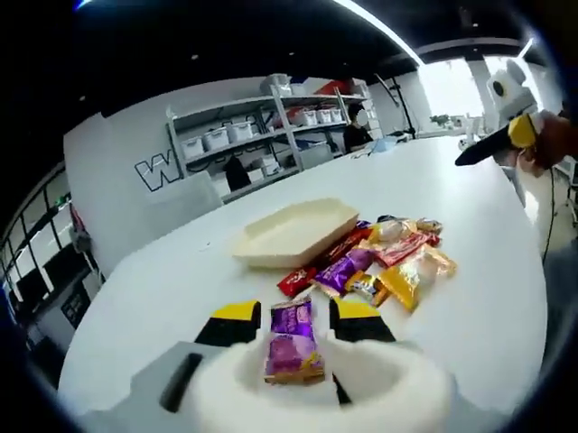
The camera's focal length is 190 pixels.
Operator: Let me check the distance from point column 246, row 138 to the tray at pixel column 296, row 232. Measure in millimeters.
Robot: 2172 millimeters.
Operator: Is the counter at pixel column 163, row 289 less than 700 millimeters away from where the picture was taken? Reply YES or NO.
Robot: YES.
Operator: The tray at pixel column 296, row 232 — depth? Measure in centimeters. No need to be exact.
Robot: 34 centimeters.
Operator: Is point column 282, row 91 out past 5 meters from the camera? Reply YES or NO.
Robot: NO.
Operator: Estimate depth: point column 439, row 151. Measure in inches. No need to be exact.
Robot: 26 inches.
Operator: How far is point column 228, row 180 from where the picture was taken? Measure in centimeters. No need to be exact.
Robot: 238 centimeters.
